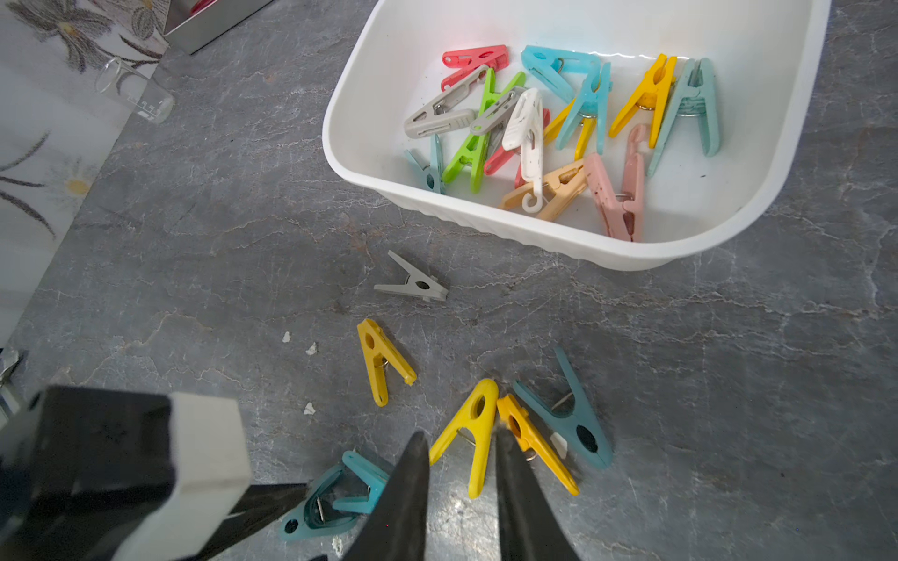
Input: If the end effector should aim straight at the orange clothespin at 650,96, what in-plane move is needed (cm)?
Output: 11.9 cm right; 9.1 cm up.
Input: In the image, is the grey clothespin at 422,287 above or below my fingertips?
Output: Above.
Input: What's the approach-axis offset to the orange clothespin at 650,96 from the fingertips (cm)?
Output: Approximately 16.0 cm.
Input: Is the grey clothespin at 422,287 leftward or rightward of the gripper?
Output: Left.
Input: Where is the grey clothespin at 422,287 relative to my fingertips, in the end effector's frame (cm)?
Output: 2.5 cm left; 2.2 cm down; 13.5 cm forward.
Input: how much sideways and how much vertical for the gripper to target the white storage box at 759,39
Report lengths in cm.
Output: 15.4 cm right; 11.5 cm up.
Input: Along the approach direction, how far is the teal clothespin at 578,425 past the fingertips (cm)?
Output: Approximately 5.4 cm.
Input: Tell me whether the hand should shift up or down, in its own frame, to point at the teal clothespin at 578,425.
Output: Down.
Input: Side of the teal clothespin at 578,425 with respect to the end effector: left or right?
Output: Right.
